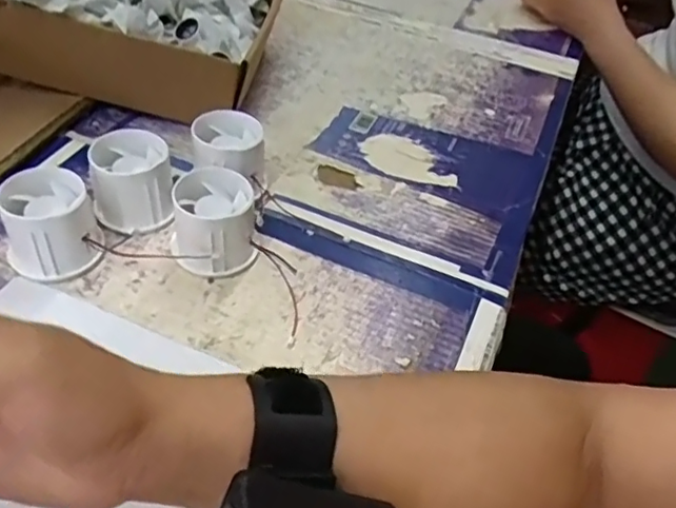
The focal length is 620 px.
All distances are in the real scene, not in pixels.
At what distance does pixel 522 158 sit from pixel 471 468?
0.345m

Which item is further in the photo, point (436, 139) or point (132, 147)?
point (436, 139)

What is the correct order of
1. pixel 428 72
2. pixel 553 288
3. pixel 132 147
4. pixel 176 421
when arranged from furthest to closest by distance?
1. pixel 553 288
2. pixel 428 72
3. pixel 132 147
4. pixel 176 421

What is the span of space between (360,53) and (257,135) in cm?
24.4

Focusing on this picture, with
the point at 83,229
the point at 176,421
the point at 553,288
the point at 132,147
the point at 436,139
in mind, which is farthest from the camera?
the point at 553,288

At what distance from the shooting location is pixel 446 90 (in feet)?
2.016

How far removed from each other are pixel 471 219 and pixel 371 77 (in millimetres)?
216

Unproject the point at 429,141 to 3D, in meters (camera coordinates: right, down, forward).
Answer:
(0.080, -0.098, 0.544)

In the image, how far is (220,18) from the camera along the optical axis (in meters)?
0.552

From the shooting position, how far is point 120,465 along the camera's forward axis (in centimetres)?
23.1

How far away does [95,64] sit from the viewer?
0.487m

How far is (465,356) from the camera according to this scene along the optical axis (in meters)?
0.388

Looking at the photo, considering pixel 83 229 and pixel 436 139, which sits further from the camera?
pixel 436 139

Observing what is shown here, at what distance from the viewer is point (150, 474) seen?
0.237 meters

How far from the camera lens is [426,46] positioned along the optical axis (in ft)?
2.203

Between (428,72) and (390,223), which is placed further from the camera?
(428,72)

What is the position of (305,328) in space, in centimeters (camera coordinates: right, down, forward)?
(-2.0, 4.7, 39.0)

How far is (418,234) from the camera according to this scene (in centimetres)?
46.3

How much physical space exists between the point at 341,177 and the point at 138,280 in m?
0.183

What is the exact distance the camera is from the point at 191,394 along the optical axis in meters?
0.239

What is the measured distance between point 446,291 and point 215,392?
8.57 inches

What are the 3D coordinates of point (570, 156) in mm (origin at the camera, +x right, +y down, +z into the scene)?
(278, -117, 742)

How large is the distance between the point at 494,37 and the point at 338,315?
453mm
